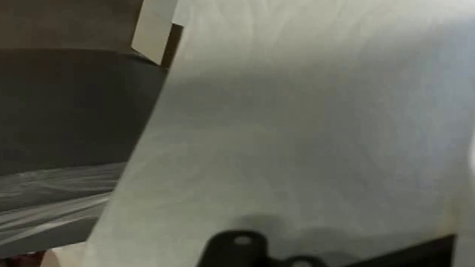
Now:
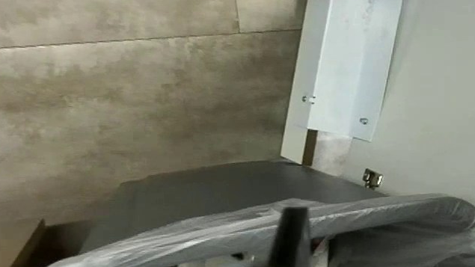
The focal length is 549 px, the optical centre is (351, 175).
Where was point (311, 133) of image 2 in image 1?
[175, 29]
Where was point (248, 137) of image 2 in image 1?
[89, 19]
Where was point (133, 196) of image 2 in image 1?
out of view
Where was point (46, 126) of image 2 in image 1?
out of view
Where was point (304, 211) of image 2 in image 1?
on the gripper
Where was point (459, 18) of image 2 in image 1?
out of view
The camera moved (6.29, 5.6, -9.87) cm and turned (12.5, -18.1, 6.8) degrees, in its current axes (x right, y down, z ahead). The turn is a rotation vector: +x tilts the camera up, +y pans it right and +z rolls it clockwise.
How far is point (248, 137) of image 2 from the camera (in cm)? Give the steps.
Match in image 1: (89, 19)
Lens distortion: small
With the camera's turn undone = (89, 19) rotated by (-12.5, 18.1, -6.8) degrees = (277, 170)
Parallax in y = 170 - 137 = 33 px
Pixels from centre = 170 - 175 = -5 px
Depth = (focal length · move down - pixels from centre · move ahead) / parallax = (549 · 5.6 - (-5) · (-9.87)) / 33 = (3074.4 - 49.35) / 33 = 3025.05 / 33 = 91.7 cm
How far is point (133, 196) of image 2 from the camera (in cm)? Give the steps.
Match in image 1: out of view, so can't triangulate
Estimated depth ≈ 71.1 cm
